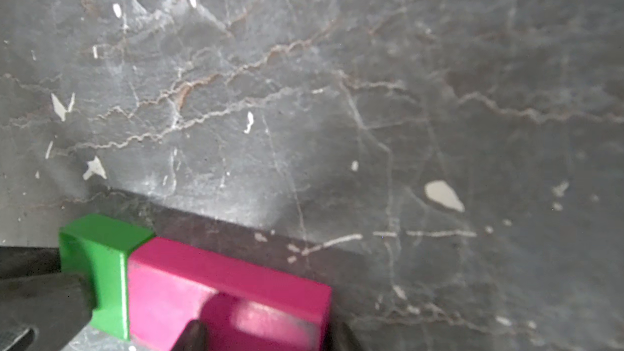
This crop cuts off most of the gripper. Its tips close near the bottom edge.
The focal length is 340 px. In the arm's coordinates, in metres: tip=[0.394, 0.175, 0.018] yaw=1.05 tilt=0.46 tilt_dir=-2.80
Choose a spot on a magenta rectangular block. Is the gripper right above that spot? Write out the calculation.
Magenta rectangular block: pixel (225, 283)
Going straight down, the gripper lands at: (275, 334)
Error right in the image ≈ -0.013 m
Error up in the image ≈ 0.015 m
Image right, in the arm's axes = (cos(yaw), sin(yaw)) = (cos(1.05), sin(1.05)) = (0.498, 0.867)
Image up, in the arm's axes = (-sin(yaw), cos(yaw)) = (-0.867, 0.498)
Move = error right · image right + error up · image up = -0.013 · (0.498, 0.867) + 0.015 · (-0.867, 0.498) = (-0.019, -0.004) m
Goal = tip + move = (0.394, 0.175) + (-0.019, -0.004) = (0.375, 0.171) m
Distance to move = √((-0.019)² + (-0.004)²) = 0.019 m
Lined up (within 0.02 m)? 0.019 < 0.02, so yes
